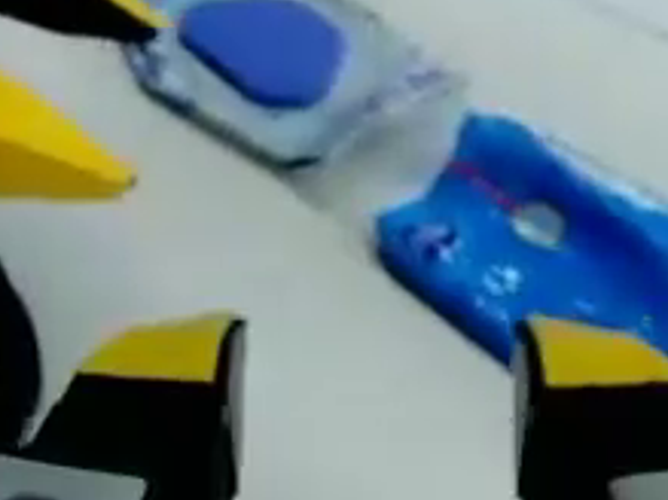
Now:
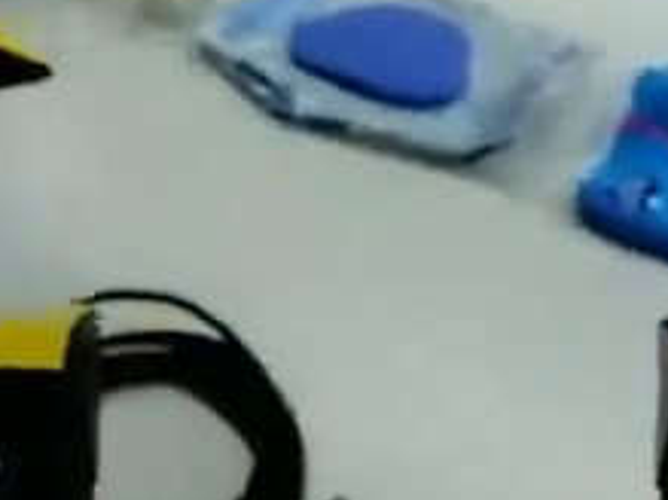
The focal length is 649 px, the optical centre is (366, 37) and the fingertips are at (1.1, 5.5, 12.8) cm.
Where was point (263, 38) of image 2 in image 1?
[166, 8]
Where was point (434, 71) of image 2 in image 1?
[300, 72]
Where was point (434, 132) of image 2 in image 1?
[268, 133]
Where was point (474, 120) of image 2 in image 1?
[314, 129]
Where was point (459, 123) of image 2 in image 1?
[297, 129]
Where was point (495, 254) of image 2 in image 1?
[291, 269]
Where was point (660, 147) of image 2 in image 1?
[479, 199]
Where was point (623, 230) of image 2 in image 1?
[411, 275]
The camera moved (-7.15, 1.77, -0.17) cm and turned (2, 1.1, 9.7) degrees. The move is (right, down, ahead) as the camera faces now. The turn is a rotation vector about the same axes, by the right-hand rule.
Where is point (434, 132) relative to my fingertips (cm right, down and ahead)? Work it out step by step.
In image 1: (268, 133)
Lens distortion: small
With the camera's turn undone = (268, 133) rotated by (-2, -1.1, -9.7) degrees = (274, 173)
Parallax in x = 274 − 434 = -160 px
Pixels from centre = 274 − 366 = -92 px
Depth = (focal length × move right − pixels from centre × move ahead) / parallax = (649 × (-7.15) − (-92) × (-0.17)) / (-160) = (-4640.35 − 15.64) / (-160) = -4655.99 / (-160) = 29.1 cm
Right of the camera = (x − centre x) × depth / focal length = (434 − 366) × 29.1 / 649 = 3.0 cm
Down from the camera = (y − centre y) × depth / focal length = (132 − 37) × 29.1 / 649 = 4.3 cm
From the fingertips = (right, down, depth) − fingertips = (3.0, 4.3, 29.1) − (1.1, 5.5, 12.8) = (1.9, -1.2, 16.3) cm
Would the fingertips close on that exact spot? no
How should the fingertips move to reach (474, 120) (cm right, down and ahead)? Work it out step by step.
In image 1: (314, 129)
Lens distortion: small
With the camera's turn undone = (314, 129) rotated by (-2, -1.1, -9.7) degrees = (319, 161)
Parallax in x = 319 − 474 = -155 px
Pixels from centre = 319 − 366 = -47 px
Depth = (focal length × move right − pixels from centre × move ahead) / parallax = (649 × (-7.15) − (-47) × (-0.17)) / (-155) = (-4640.35 − 7.99) / (-155) = -4648.34 / (-155) = 30.0 cm
Right of the camera = (x − centre x) × depth / focal length = (474 − 366) × 30.0 / 649 = 5.0 cm
Down from the camera = (y − centre y) × depth / focal length = (120 − 37) × 30.0 / 649 = 3.8 cm
From the fingertips = (right, down, depth) − fingertips = (5.0, 3.8, 30.0) − (1.1, 5.5, 12.8) = (3.9, -1.7, 17.2) cm
Would the fingertips close on that exact spot? no
